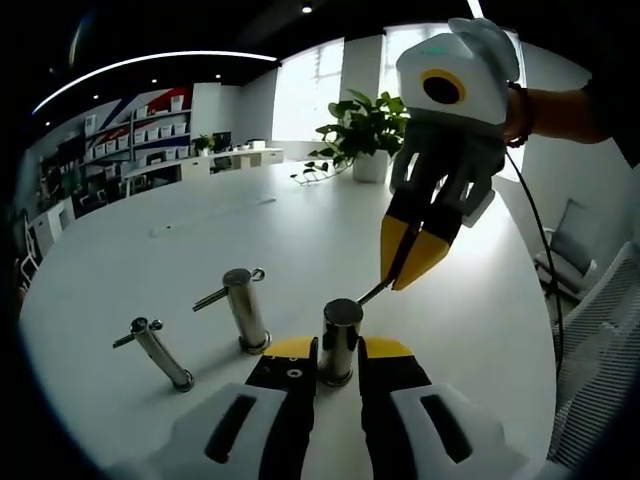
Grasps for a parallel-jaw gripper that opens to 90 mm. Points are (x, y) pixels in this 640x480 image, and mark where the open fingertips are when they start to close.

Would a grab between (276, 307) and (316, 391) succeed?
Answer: No

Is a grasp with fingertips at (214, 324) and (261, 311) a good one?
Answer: No

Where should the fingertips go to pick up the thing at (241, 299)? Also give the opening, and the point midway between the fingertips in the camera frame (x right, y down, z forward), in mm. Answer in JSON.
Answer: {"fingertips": [[189, 319], [298, 301]], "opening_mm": 81, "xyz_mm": [-61, 46, 130]}

